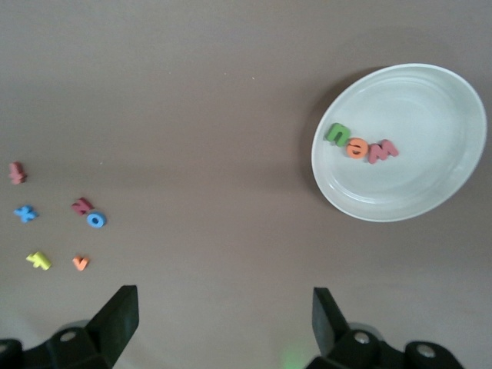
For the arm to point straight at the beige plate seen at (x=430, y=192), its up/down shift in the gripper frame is 2.5 centimeters up.
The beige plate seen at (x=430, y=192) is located 33.8 centimeters from the end effector's fingertips.
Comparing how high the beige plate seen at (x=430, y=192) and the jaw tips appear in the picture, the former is higher.
